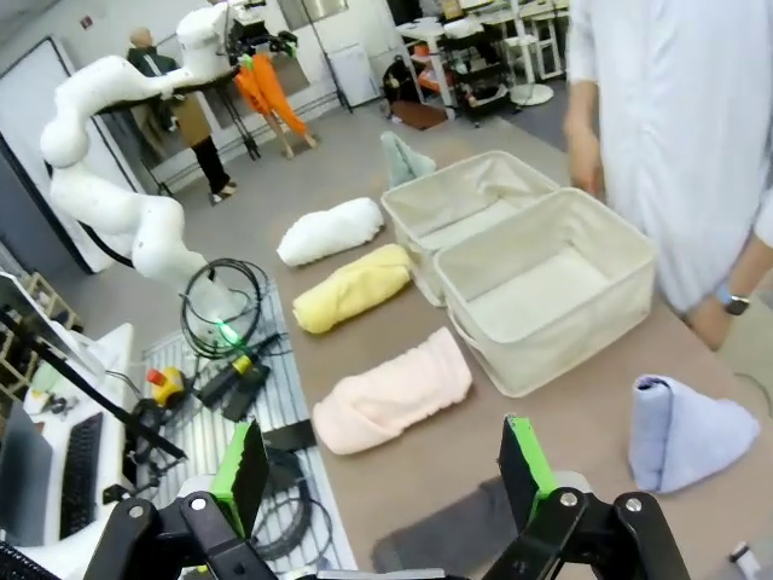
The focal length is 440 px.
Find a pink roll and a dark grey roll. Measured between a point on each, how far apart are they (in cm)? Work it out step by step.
Pink roll: at (393, 393), depth: about 59.9 cm
Dark grey roll: at (453, 533), depth: about 44.3 cm
Offset in the image plane: about 14.8 cm
Depth offset = 59.9 - 44.3 = 15.6 cm
Total distance = sqrt(offset in the image plane^2 + depth offset^2) = sqrt(14.8^2 + 15.6^2) = 21.5 cm
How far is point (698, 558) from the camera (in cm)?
36.6
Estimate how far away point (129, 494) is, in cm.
79.6
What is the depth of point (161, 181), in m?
3.817
